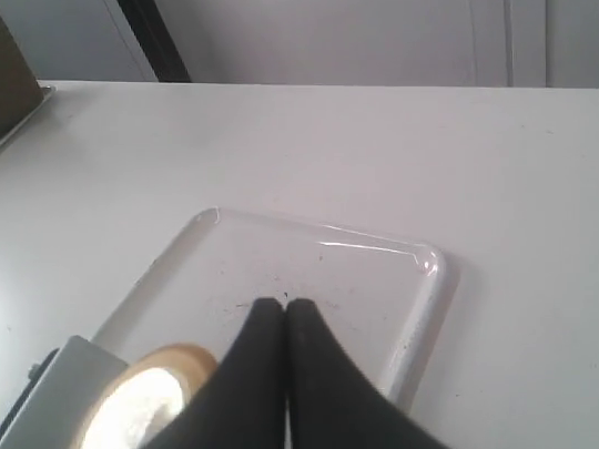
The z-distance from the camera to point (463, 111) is 563 millimeters.
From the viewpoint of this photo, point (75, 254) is 548 millimeters away.
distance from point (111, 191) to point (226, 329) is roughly 273 millimeters
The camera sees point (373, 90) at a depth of 636 millimeters.
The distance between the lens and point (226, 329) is 429 millimeters.
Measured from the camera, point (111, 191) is 617 millimeters away.
